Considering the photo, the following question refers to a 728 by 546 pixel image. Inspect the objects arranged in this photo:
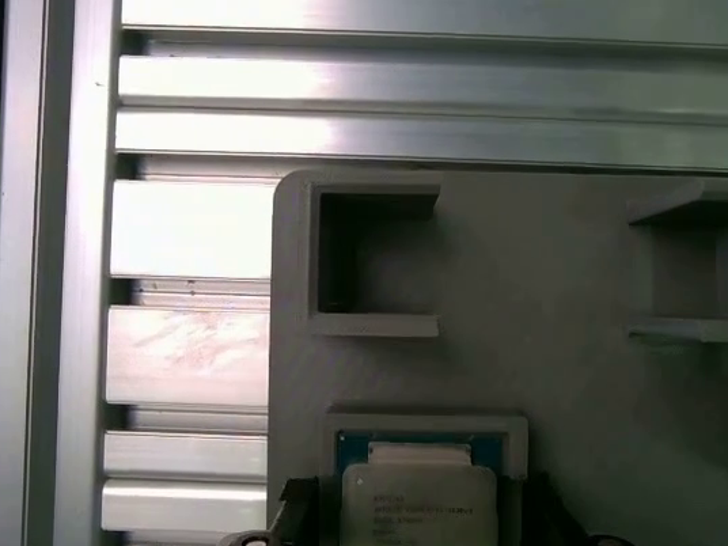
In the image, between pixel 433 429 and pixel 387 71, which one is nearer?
pixel 433 429

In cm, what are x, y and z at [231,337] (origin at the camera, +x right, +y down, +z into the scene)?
(-4.2, 2.0, 17.1)

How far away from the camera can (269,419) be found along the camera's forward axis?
0.16 metres

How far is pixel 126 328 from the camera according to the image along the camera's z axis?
17.3 cm

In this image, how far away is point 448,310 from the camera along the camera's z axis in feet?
0.53

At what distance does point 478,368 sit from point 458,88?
3.47 inches

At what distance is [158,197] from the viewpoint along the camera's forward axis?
0.571 feet

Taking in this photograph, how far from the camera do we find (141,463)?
0.17 m

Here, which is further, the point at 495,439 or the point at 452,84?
the point at 452,84

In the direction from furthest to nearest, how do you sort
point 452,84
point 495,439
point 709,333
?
point 452,84 > point 495,439 > point 709,333

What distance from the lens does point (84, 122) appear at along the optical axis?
0.18m

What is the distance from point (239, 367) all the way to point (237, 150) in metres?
0.07

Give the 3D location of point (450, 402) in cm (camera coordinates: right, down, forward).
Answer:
(2.6, 3.9, 16.0)

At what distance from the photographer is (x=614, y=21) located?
0.555 feet

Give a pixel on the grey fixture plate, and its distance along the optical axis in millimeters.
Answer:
(567, 295), 160 millimeters

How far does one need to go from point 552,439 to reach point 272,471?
84 millimetres

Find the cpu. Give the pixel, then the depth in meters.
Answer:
(417, 531), 0.143 meters

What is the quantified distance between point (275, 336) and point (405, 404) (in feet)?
0.14

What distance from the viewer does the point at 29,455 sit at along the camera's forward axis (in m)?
0.17
